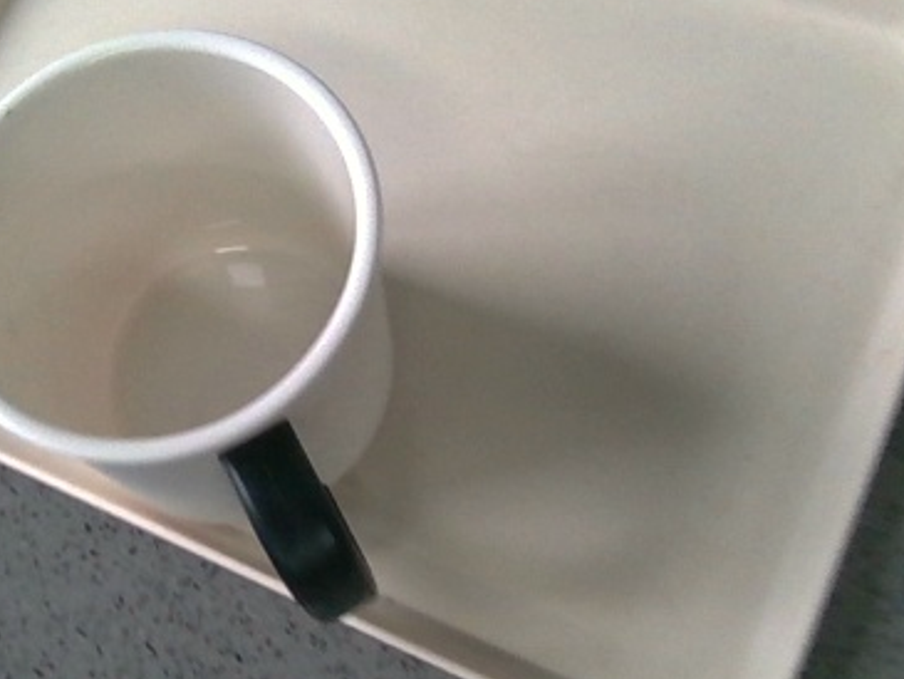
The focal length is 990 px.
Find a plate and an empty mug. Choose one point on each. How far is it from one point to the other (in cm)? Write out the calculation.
Plate: at (699, 254), depth ≈ 27.2 cm
Empty mug: at (159, 254), depth ≈ 27.8 cm
Offset across the image ≈ 15.0 cm
Depth offset = 27.8 − 27.2 = 0.6 cm
Distance = √(offset across the image² + depth offset²) = √(15.0² + 0.6²) = 15.0 cm
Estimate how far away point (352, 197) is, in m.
0.206
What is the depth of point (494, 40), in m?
0.298
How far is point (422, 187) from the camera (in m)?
0.290
